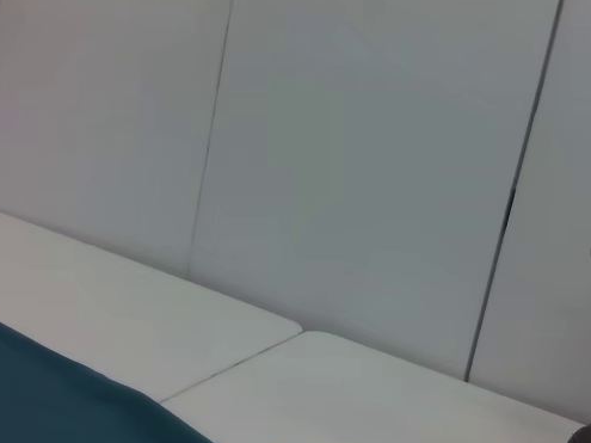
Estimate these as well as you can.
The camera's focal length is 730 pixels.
further back: the spot at x=143, y=247 or the spot at x=399, y=66: The spot at x=143, y=247.
depth of the spot at x=316, y=109: 89.0 cm.
lens-to-spot at x=116, y=73 distance: 101.2 cm.
